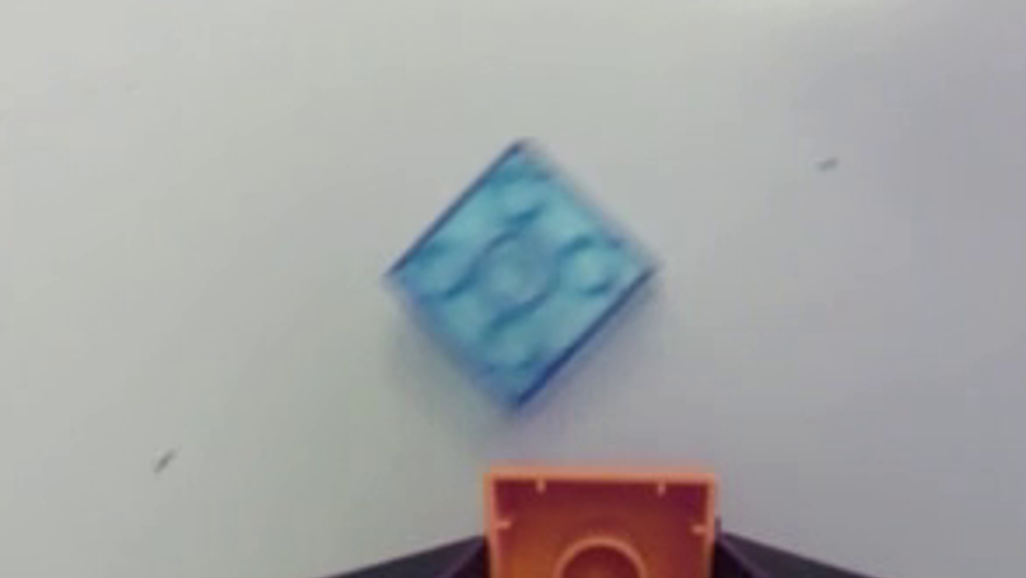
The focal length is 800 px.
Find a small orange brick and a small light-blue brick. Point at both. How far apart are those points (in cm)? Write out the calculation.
Small orange brick: at (600, 576), depth: about 10.9 cm
Small light-blue brick: at (520, 271), depth: about 12.2 cm
Gap across the image: about 4.5 cm
Depth gap = 12.2 - 10.9 = 1.3 cm
Distance = sqrt(gap across the image^2 + depth gap^2) = sqrt(4.5^2 + 1.3^2) = 4.7 cm
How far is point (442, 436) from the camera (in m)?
0.14
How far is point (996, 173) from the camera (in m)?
0.14
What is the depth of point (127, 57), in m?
0.15
